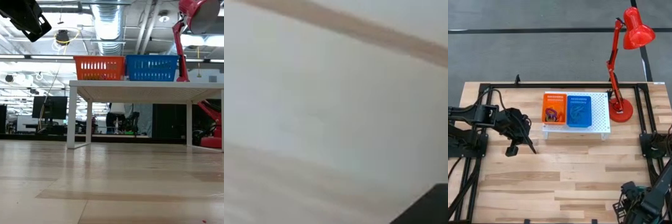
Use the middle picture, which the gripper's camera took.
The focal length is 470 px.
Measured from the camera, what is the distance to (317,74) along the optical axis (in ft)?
0.488

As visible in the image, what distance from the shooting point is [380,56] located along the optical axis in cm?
14.4

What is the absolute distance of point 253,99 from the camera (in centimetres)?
15.4

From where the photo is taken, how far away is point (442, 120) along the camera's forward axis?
0.486 ft

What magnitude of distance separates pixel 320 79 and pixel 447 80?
38 mm

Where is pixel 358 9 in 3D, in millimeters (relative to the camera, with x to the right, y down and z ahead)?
(7, -30, 140)

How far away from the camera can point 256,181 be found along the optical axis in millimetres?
165

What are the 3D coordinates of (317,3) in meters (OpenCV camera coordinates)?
(-0.004, -0.031, 0.141)

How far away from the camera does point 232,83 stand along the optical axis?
154 mm

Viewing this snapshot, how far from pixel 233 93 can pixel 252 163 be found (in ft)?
0.078

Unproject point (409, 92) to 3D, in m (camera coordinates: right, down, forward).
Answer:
(0.023, -0.006, 0.146)

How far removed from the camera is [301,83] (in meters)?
0.150

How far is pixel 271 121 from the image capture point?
0.156 metres

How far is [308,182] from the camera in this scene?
16.2cm

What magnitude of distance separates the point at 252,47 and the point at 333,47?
0.023 metres
